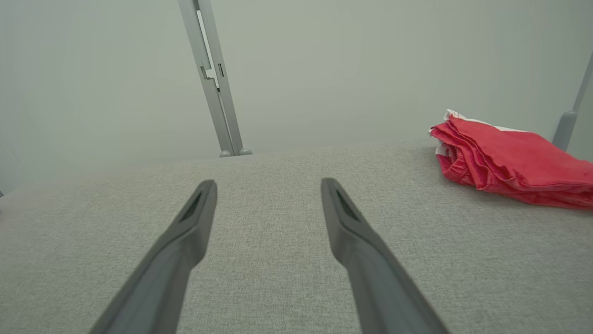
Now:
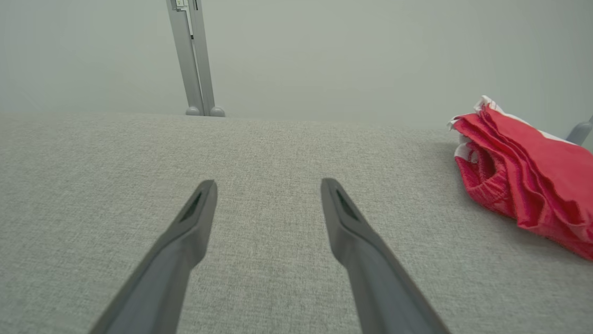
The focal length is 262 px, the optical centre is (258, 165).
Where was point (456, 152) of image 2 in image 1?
[436, 151]
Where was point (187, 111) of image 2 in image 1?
[220, 155]
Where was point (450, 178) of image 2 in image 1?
[433, 169]
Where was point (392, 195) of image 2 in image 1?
[393, 185]
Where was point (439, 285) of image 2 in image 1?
[427, 229]
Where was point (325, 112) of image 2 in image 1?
[337, 139]
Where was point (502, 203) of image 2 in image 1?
[466, 177]
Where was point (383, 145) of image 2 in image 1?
[384, 155]
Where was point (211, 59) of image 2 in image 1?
[236, 110]
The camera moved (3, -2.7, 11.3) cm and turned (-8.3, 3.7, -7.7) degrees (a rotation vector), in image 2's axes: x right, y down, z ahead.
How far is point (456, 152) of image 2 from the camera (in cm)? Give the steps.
Same point in image 1: (436, 151)
Lens distortion: small
Corrected for the turn = (436, 151) rotated by (8.3, -3.7, 7.7) degrees = (417, 136)
Parallax in x = 417 - 456 = -39 px
Pixels from centre = 417 - 258 = 159 px
Depth = (focal length · move right - pixels from centre · move ahead) / parallax = (262 · 3 - 159 · 11.3) / (-39) = (786 - 1796.7) / (-39) = -1010.7 / (-39) = 25.9 cm
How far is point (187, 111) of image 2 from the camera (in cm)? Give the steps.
Same point in image 1: (220, 155)
Lens distortion: small
Corrected for the turn = (220, 155) rotated by (8.3, -3.7, 7.7) degrees = (206, 110)
Parallax in x = 206 - 187 = 19 px
Pixels from centre = 206 - 258 = -52 px
Depth = (focal length · move right - pixels from centre · move ahead) / parallax = (262 · 3 - (-52) · 11.3) / 19 = (786 - (-587.6)) / 19 = 1373.6 / 19 = 72.3 cm
